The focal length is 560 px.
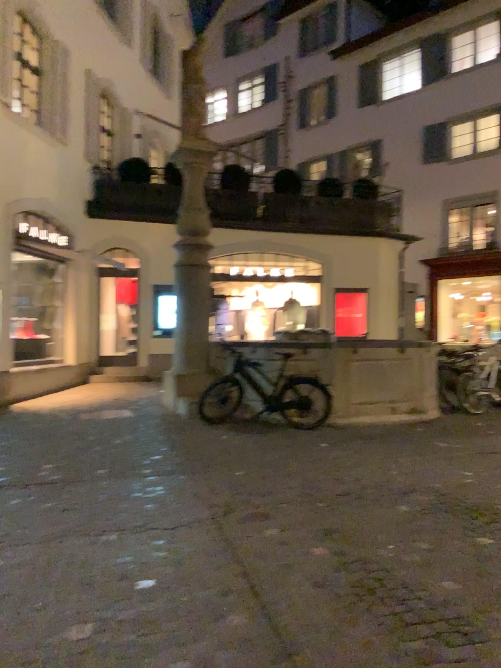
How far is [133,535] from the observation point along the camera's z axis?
3.48 metres

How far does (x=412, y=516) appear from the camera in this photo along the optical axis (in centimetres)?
384

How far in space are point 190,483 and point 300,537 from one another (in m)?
1.49

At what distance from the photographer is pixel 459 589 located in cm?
277

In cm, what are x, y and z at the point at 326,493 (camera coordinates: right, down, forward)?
(61, 133, 443)

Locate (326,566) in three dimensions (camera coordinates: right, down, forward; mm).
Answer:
(418, 1305, 3025)

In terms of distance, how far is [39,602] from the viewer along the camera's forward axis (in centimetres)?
262

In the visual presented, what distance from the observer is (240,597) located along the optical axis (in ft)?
8.73

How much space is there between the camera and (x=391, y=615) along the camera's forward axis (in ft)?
8.27

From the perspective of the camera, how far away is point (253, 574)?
2.92m

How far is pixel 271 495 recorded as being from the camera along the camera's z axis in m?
4.36

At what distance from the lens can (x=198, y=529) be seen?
11.7 feet

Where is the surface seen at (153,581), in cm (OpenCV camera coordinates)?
(-49, 130, 282)

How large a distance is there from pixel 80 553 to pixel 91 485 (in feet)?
4.72
